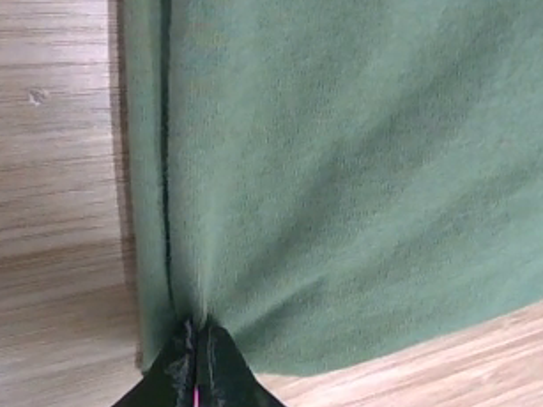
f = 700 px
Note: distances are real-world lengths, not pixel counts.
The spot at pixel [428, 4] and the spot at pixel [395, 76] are 1.6 cm apart.
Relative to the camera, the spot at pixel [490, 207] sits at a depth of 18.8 cm.
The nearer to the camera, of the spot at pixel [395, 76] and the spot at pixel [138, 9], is the spot at pixel [138, 9].
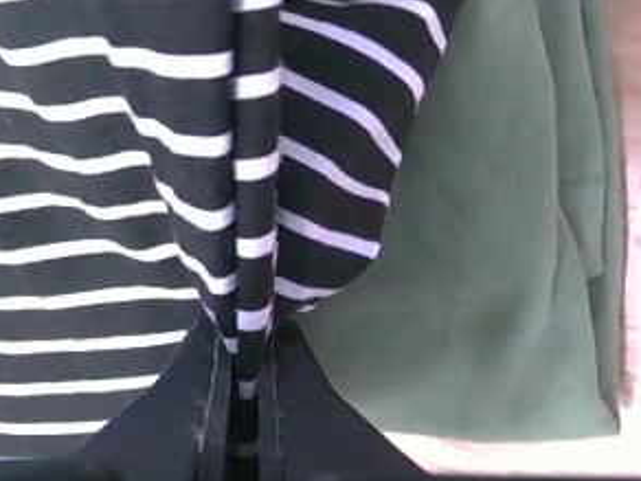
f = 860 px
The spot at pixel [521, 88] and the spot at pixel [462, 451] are 11.1 cm apart.
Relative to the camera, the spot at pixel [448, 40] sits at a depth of 15.8 cm.
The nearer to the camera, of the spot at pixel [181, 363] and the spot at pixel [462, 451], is the spot at pixel [181, 363].
